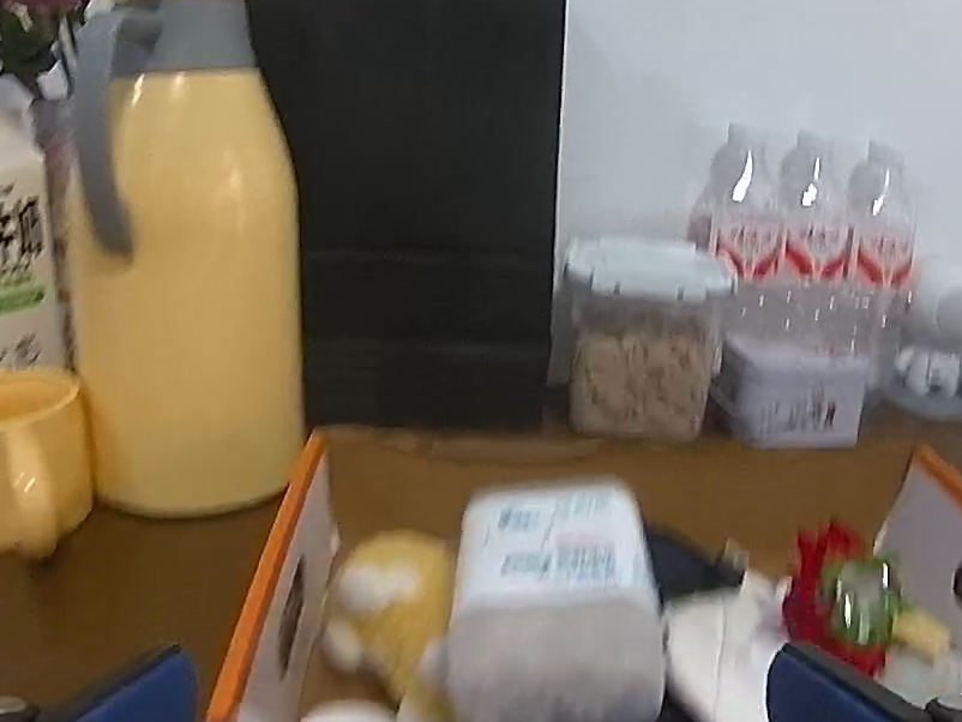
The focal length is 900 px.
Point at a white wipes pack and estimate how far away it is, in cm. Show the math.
Pixel: (560, 600)
Edge pixels: (450, 620), (660, 608)
Apparent size = sqrt((660 - 450)^2 + (620 - 608)^2) = 210 px
Real size ≈ 6.4 cm
Depth = focal length * real size / apparent size = 900 * 6.4 / 210 = 27.4 cm
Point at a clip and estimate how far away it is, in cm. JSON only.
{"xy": [842, 593], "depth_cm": 29.8}
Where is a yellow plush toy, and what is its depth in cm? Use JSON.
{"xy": [388, 600], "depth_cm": 33.3}
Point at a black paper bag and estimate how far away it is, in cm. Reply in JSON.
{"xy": [430, 192], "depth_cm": 58.9}
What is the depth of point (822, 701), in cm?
11.9
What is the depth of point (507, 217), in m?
0.593
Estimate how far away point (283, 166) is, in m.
0.497
